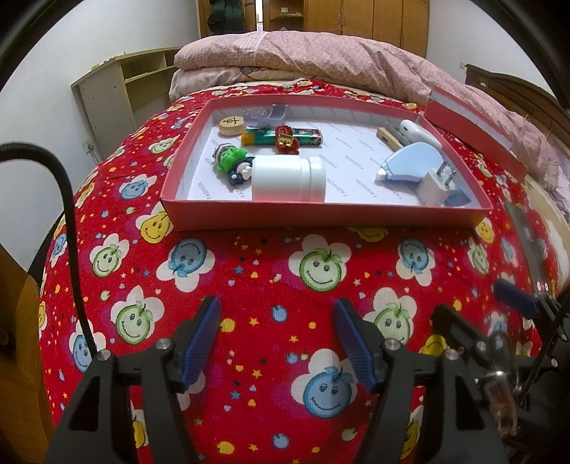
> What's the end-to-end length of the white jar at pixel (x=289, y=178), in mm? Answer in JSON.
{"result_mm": 43}
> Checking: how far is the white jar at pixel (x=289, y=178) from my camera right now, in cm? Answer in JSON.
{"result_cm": 11.9}
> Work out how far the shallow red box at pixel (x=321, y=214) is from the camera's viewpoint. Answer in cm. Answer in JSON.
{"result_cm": 12.7}
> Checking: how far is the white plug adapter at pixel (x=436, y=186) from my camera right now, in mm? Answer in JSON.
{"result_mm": 141}
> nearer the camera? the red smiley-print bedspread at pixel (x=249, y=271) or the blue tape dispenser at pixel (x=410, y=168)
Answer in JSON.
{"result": "red smiley-print bedspread"}
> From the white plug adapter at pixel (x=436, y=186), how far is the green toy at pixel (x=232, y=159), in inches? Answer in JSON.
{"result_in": 6.7}
